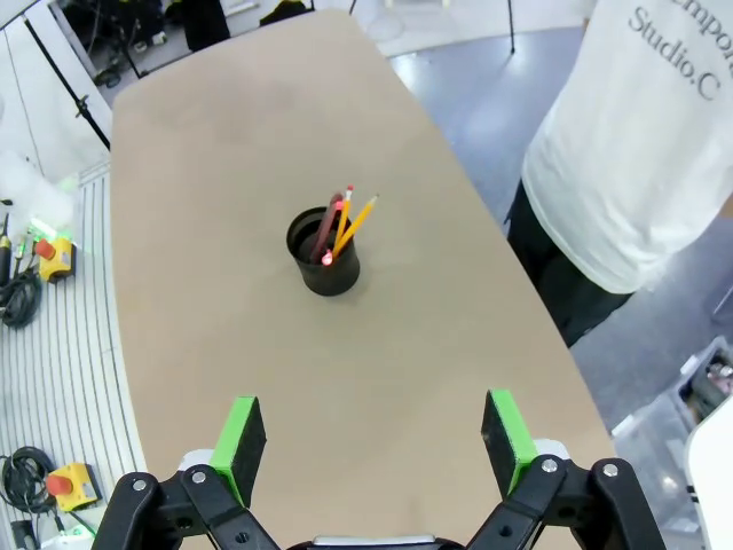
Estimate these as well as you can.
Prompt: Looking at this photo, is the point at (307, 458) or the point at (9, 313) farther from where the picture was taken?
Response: point at (9, 313)

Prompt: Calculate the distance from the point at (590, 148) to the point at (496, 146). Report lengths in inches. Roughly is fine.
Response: 56

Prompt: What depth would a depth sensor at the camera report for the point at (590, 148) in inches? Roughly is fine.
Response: 21

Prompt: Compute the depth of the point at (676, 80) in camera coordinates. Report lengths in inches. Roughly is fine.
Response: 14

